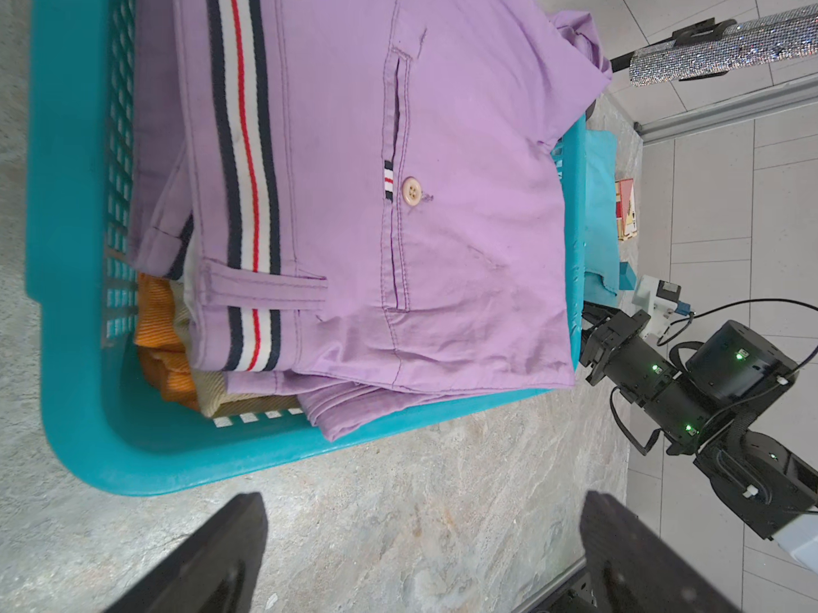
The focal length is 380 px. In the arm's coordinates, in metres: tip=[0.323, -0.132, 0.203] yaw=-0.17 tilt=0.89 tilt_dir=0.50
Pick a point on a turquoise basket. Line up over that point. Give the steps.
Turquoise basket: pixel (72, 173)
Going straight down, the gripper lands at: (278, 410)
Error right in the picture ≈ -0.068 m
Error up in the picture ≈ 0.082 m
Picture right, in the arm's axes = (cos(yaw), sin(yaw)) = (cos(-0.17), sin(-0.17)) = (0.986, -0.169)
Picture up, in the arm's axes = (-sin(yaw), cos(yaw)) = (0.169, 0.986)
Move = error right × picture right + error up × picture up = -0.068 × (0.986, -0.169) + 0.082 × (0.169, 0.986) = (-0.053, 0.092) m
New position = tip + move = (0.323, -0.132) + (-0.053, 0.092) = (0.270, -0.040) m
Distance to move = √((-0.053)² + 0.092²) = 0.106 m
Already lined up (within 0.02 m)? 0.106 ≥ 0.02, so no
